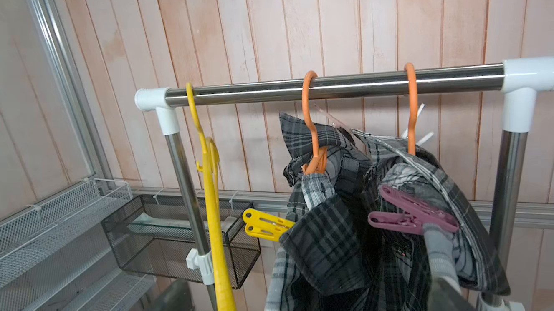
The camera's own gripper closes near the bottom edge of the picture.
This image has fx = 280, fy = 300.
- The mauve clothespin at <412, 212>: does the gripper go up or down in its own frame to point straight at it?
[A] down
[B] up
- A
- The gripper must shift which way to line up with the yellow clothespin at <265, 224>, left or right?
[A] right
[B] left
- B
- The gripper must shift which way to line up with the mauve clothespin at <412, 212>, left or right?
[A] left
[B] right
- B
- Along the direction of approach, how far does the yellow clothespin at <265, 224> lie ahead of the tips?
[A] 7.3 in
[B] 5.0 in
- B
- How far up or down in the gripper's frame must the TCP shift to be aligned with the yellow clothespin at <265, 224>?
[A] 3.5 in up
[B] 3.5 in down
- B
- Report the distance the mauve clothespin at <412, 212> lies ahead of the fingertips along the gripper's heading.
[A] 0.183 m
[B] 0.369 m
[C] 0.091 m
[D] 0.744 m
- C
